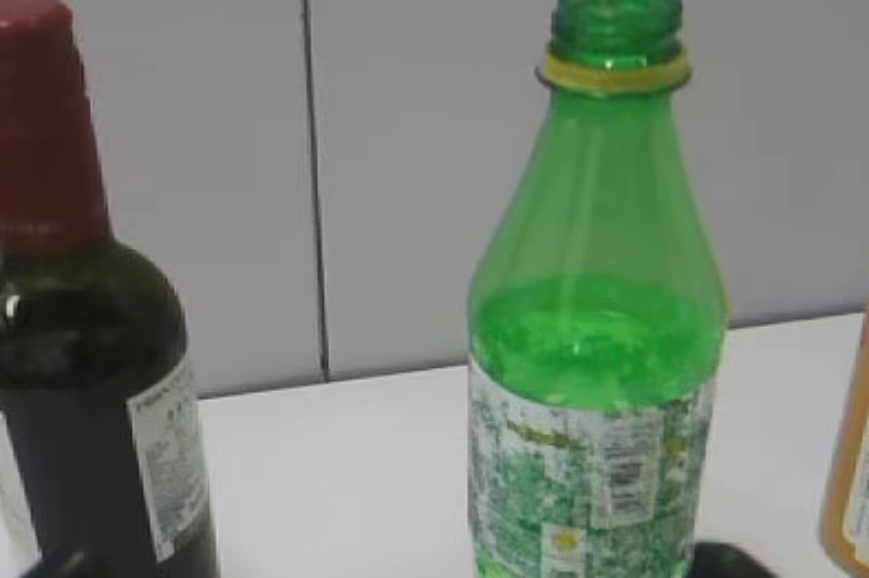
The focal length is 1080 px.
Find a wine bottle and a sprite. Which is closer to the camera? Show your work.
Wine bottle: at (78, 391), depth ≈ 27.0 cm
Sprite: at (594, 431), depth ≈ 23.6 cm
Compare the depths: 23.6 < 27.0
Closer: sprite
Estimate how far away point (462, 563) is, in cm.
39.6
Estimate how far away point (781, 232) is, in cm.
51.4
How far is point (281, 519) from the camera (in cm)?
41.8
